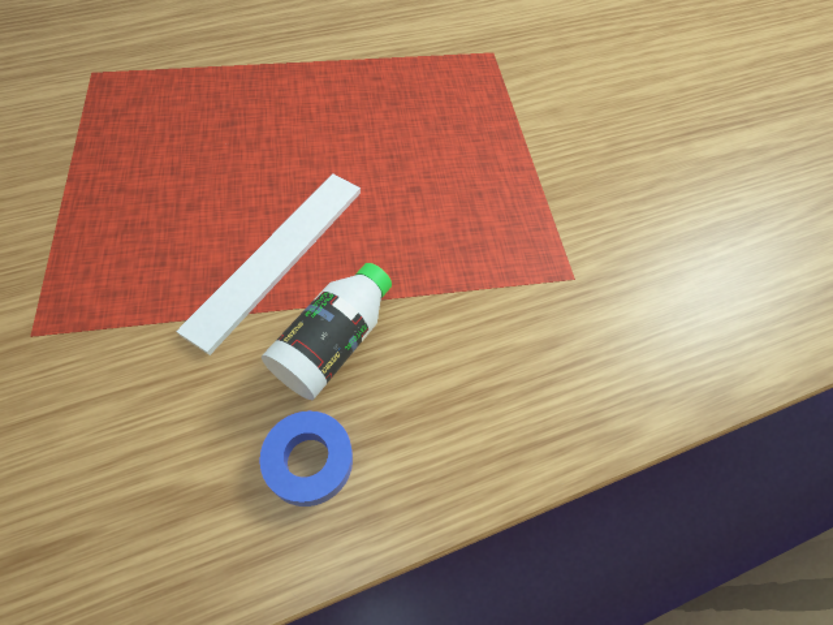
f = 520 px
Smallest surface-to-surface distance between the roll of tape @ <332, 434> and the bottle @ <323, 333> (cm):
0.9
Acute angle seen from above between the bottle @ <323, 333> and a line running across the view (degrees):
56
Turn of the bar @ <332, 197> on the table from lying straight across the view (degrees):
58
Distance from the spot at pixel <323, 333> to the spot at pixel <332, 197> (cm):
17.8
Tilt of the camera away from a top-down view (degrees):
30
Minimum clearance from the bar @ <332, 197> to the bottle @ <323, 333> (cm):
5.2
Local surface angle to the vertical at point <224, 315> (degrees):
90
